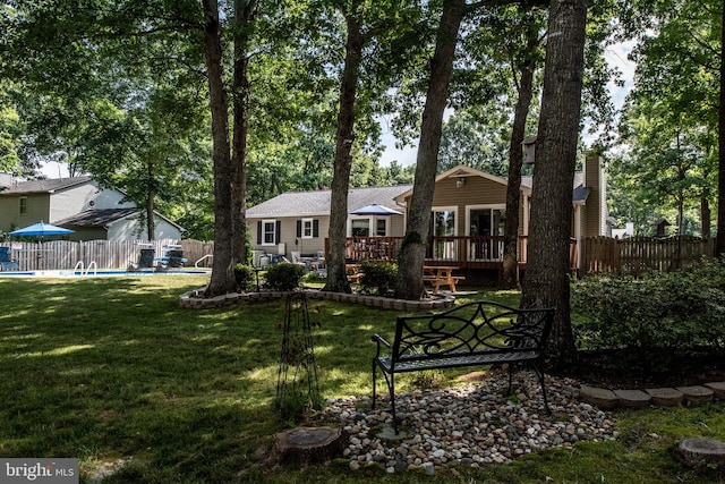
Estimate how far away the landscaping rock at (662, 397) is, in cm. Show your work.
Endpoints: (649, 396), (683, 396)
Real span: about 26.9 cm
Span in the image = 683 - 649 = 34 px
Focal length: about 440 px
Distance = focal length * real span / span in the image = 440 * 26.9 / 34 = 348.1 cm
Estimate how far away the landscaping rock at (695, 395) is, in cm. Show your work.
Endpoints: (682, 395), (714, 392)
Real span: about 26.3 cm
Span in the image = sqrt((714 - 682)^2 + (395 - 392)^2) = 32 px
Distance = focal length * real span / span in the image = 440 * 26.3 / 32 = 361.6 cm
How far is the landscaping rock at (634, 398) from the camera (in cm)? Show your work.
Endpoints: (617, 397), (651, 397)
Real span: about 26.8 cm
Span in the image = 651 - 617 = 34 px
Distance = focal length * real span / span in the image = 440 * 26.8 / 34 = 346.8 cm
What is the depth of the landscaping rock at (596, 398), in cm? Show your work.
Endpoints: (579, 394), (619, 402)
Real span: about 32.6 cm
Span in the image = sqrt((619 - 579)^2 + (402 - 394)^2) = 41 px
Distance = focal length * real span / span in the image = 440 * 32.6 / 41 = 349.9 cm
